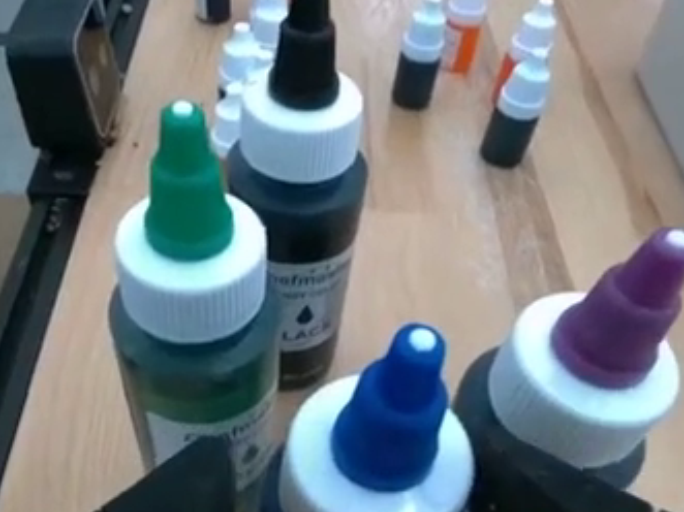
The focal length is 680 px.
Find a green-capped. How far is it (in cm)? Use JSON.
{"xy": [187, 221], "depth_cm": 11.1}
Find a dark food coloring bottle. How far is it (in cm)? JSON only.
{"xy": [195, 327], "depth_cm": 12.0}
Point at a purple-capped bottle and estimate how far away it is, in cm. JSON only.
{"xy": [567, 395], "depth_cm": 10.2}
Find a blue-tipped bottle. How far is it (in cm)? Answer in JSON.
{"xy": [370, 475], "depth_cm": 9.0}
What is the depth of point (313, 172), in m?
0.150
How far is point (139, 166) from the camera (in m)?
0.277
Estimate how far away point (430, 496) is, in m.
0.092
